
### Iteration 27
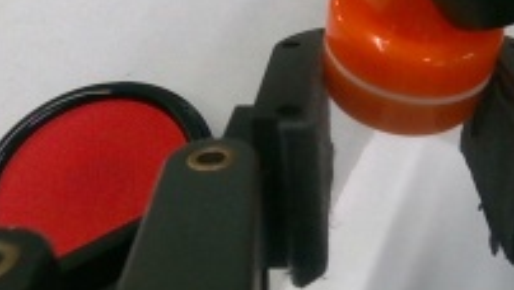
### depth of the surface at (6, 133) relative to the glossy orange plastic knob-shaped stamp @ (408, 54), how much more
4.2 in


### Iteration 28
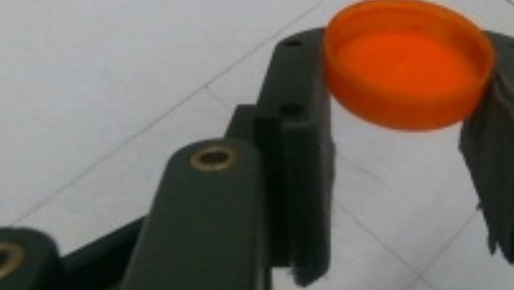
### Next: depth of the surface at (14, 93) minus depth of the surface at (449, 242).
1.9 in


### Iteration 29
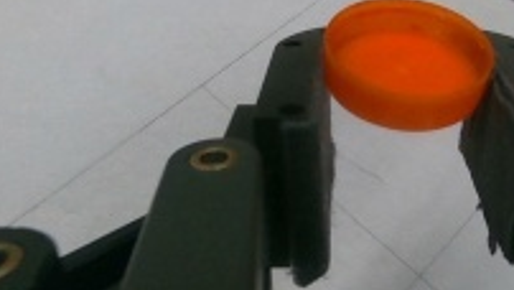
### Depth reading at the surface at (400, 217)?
6.0 in

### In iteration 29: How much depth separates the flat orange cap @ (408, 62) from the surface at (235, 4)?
4.9 in

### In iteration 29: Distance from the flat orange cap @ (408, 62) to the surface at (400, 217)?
3.2 in

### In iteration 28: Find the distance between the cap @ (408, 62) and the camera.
3.4 in

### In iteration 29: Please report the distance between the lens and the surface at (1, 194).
6.9 in

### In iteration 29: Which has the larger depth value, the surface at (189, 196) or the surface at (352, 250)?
the surface at (352, 250)

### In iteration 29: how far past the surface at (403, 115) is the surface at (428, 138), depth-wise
3.6 in

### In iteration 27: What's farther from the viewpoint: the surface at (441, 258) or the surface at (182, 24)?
the surface at (182, 24)

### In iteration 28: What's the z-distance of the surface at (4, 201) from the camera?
6.9 in

